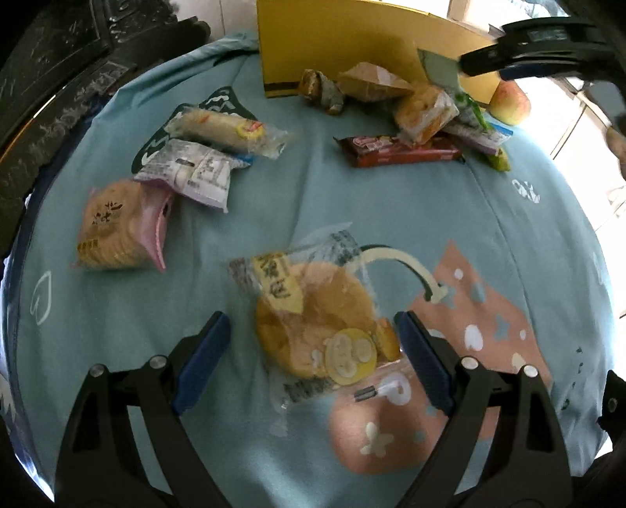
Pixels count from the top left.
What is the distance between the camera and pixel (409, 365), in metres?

0.107 m.

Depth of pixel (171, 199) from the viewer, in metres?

0.132 m.

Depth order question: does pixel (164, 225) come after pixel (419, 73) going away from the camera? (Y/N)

N.

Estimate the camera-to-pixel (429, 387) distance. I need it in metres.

0.071 m.

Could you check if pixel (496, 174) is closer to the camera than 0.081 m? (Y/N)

N.

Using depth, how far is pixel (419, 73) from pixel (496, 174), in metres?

0.149 m.

